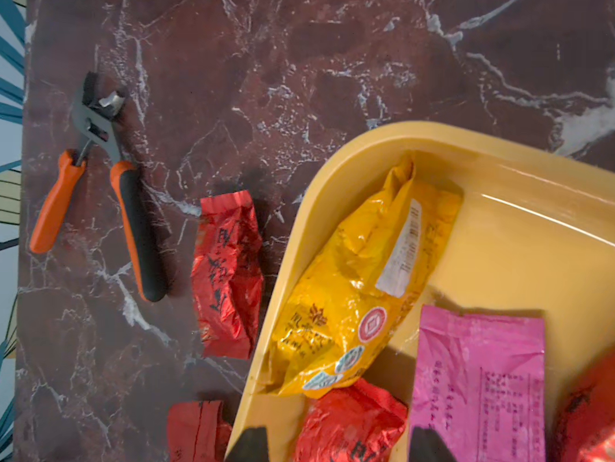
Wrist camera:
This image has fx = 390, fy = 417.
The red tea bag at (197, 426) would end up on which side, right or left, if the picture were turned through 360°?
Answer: left
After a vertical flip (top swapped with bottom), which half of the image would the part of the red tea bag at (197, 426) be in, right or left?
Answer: left
